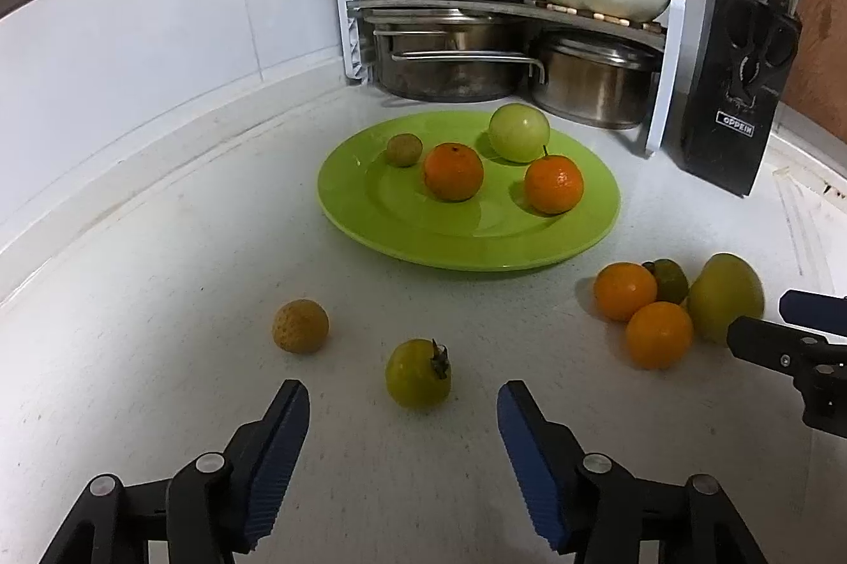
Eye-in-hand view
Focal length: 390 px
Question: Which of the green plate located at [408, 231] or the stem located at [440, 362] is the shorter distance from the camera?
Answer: stem

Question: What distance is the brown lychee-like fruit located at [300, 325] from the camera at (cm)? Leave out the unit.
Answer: 17.9

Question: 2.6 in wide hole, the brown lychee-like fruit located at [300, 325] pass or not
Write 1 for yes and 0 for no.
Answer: 1

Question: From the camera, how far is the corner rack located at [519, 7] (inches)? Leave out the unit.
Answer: 11.7

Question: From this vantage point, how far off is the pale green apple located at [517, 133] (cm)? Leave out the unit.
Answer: 27.7

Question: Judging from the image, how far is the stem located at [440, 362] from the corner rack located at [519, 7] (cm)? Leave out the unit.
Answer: 34.6

